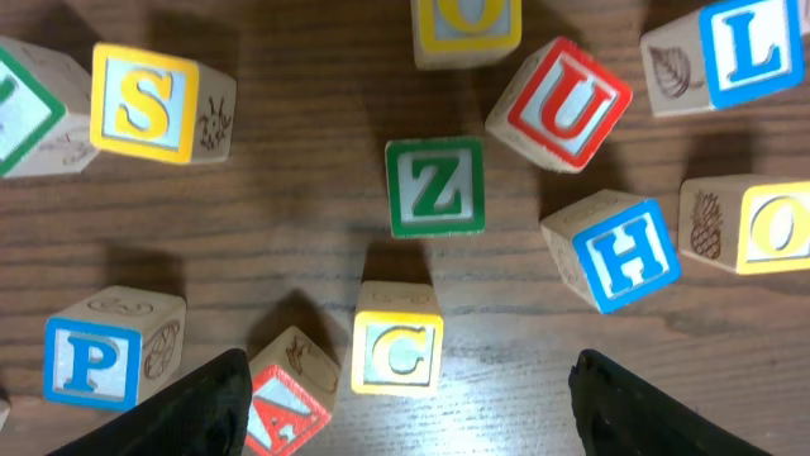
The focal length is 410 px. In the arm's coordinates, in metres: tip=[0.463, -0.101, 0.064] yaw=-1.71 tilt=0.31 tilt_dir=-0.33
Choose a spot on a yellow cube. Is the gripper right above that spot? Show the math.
Yellow cube: at (398, 318)
Spot straight below the gripper: (397, 312)
Error right in the picture ≈ 0.000 m
Error up in the picture ≈ -0.002 m
Picture right, in the arm's axes = (cos(yaw), sin(yaw)) = (cos(-1.71), sin(-1.71)) = (-0.139, -0.990)
Picture up, in the arm's axes = (-sin(yaw), cos(yaw)) = (0.990, -0.139)
Move = error right × picture right + error up × picture up = 0.000 × (-0.139, -0.990) + (-0.002) × (0.990, -0.139) = (-0.002, 0.000) m
Goal = tip + move = (0.463, -0.101) + (-0.002, 0.000) = (0.461, -0.101) m
Distance to move = √((-0.002)² + 0.000²) = 0.002 m
Lined up (within 0.02 m)? 0.002 < 0.02, so yes
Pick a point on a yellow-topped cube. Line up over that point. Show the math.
Yellow-topped cube: at (165, 99)
Spot straight below the gripper: (397, 312)
Error right in the picture ≈ -0.069 m
Error up in the picture ≈ 0.066 m
Picture right, in the arm's axes = (cos(yaw), sin(yaw)) = (cos(-1.71), sin(-1.71)) = (-0.139, -0.990)
Picture up, in the arm's axes = (-sin(yaw), cos(yaw)) = (0.990, -0.139)
Move = error right × picture right + error up × picture up = -0.069 × (-0.139, -0.990) + 0.066 × (0.990, -0.139) = (0.075, 0.059) m
Goal = tip + move = (0.463, -0.101) + (0.075, 0.059) = (0.538, -0.042) m
Distance to move = √(0.075² + 0.059²) = 0.095 m
Lined up before the move (within 0.02 m)? 0.095 ≥ 0.02, so no
